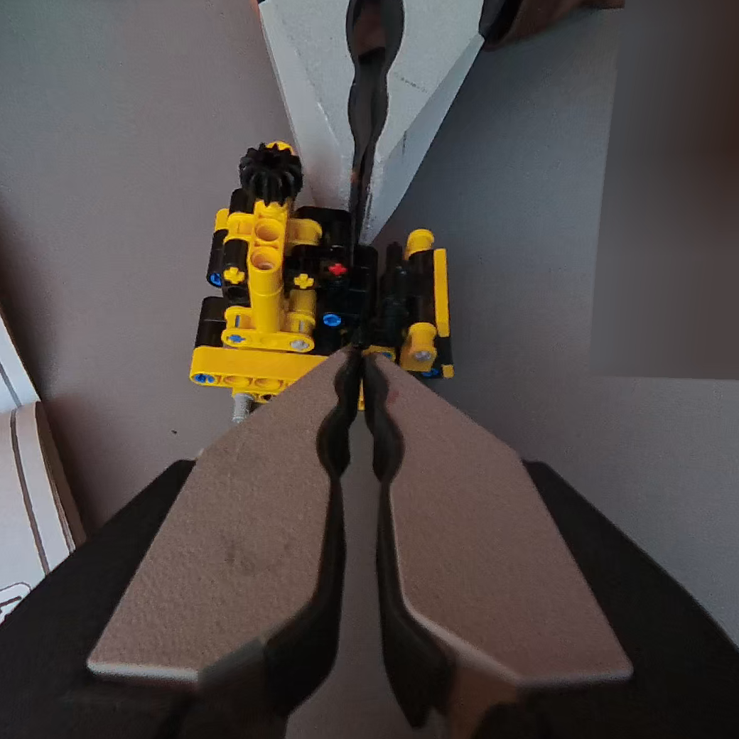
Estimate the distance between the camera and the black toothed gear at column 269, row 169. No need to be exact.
~14 cm
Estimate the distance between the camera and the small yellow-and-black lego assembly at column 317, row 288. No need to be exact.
~15 cm
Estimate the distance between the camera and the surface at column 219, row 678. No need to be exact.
~6 cm
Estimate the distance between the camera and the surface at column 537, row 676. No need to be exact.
~6 cm
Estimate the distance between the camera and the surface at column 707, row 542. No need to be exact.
~17 cm
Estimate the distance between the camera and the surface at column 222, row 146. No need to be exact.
~23 cm
